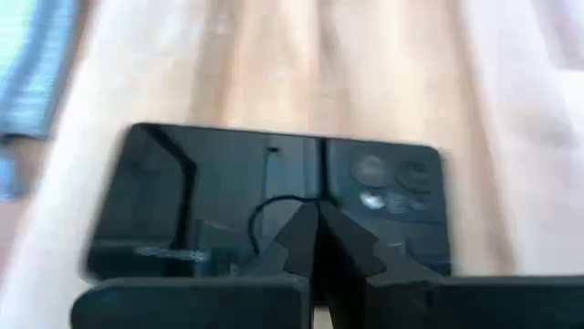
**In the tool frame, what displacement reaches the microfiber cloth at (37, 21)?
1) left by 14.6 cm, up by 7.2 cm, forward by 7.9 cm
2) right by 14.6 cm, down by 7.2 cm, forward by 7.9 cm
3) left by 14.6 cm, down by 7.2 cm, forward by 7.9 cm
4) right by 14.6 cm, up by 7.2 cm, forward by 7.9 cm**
1

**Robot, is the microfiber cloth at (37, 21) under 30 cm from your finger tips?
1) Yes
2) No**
1

